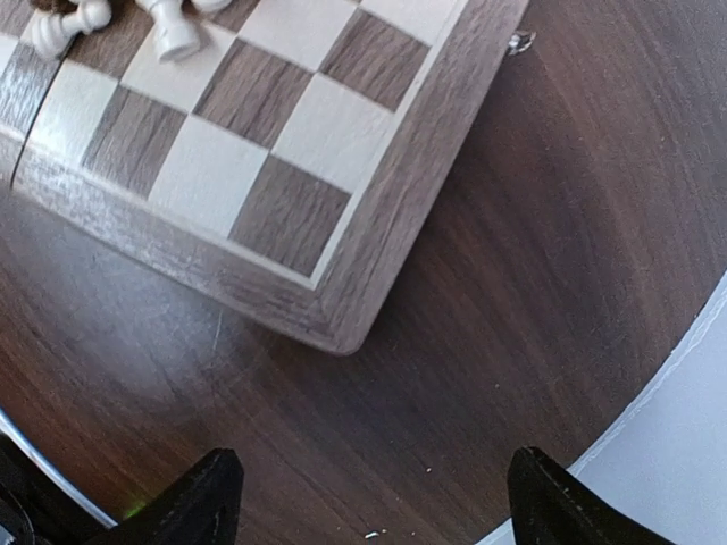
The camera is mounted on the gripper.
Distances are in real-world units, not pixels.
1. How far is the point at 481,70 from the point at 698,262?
21.7 cm
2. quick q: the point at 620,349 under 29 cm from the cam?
Yes
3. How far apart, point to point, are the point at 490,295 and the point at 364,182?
8.2 cm
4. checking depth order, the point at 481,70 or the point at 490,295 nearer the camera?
The point at 481,70
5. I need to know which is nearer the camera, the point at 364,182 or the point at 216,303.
The point at 364,182
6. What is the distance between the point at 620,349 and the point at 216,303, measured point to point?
22.0 cm
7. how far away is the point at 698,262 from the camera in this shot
20.3 cm
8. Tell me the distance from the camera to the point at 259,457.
15.7 cm
